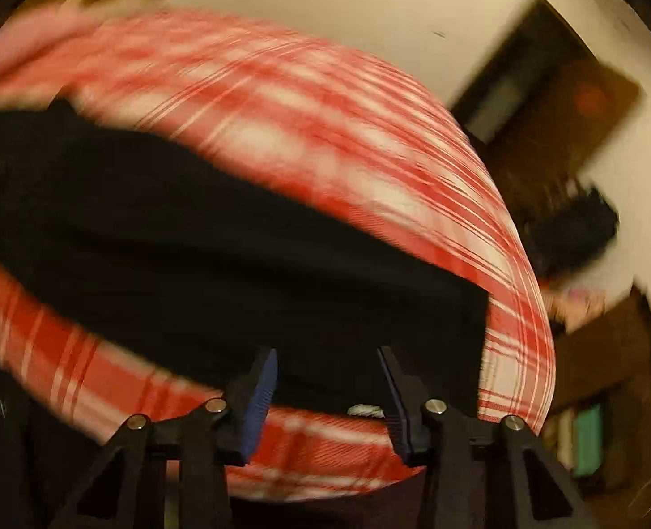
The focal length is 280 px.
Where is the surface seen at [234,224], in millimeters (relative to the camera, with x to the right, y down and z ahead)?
(-70, -31, 201)

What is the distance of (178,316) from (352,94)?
1.864 feet

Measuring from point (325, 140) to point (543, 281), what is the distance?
1.89 metres

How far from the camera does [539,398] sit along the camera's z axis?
249 mm

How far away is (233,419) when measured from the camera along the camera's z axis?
0.07m

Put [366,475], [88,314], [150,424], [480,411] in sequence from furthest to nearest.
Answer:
[480,411] → [366,475] → [88,314] → [150,424]

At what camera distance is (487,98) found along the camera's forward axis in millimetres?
2944

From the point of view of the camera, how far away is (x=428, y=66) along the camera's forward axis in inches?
68.48

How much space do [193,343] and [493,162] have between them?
3.10 metres

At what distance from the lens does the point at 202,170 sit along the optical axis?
22.1 centimetres

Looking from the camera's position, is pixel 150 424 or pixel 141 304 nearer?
pixel 150 424

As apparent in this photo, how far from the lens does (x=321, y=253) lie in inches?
8.69

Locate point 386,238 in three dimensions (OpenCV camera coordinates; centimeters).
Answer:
(5.9, -2.5, 26.2)

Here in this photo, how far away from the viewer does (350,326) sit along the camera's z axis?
0.20m

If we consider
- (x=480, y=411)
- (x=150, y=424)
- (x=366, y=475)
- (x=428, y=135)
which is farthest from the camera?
(x=428, y=135)

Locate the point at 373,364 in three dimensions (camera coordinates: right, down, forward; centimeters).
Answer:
(3.6, 7.3, 19.1)

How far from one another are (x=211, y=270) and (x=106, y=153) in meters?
0.17

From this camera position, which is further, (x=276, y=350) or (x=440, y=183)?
(x=440, y=183)

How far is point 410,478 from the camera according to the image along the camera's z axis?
0.548 ft

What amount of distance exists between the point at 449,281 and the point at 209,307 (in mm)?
226

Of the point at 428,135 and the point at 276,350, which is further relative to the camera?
the point at 428,135

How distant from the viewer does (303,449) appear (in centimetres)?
15.5

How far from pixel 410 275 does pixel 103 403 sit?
27.0 cm
